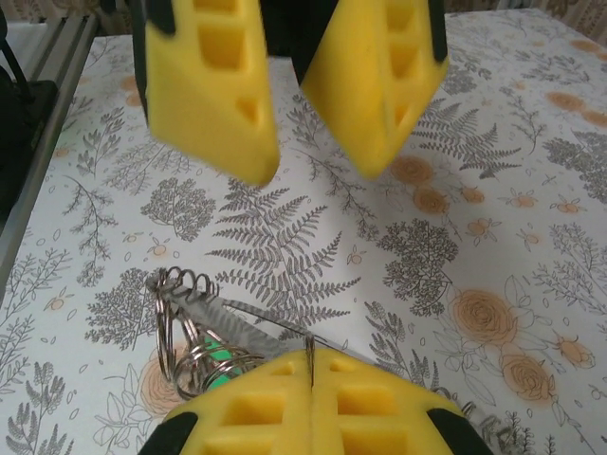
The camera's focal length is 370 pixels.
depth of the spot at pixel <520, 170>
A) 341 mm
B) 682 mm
A
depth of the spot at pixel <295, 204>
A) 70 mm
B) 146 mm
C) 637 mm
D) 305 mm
D
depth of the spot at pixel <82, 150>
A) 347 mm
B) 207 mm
A
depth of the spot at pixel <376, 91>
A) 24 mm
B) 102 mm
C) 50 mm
B
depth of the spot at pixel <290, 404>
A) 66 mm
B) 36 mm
A
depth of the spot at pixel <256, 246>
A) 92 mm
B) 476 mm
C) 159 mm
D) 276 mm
D
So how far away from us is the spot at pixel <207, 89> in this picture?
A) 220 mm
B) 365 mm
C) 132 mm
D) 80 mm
D
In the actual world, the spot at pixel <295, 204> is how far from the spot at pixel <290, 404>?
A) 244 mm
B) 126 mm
A
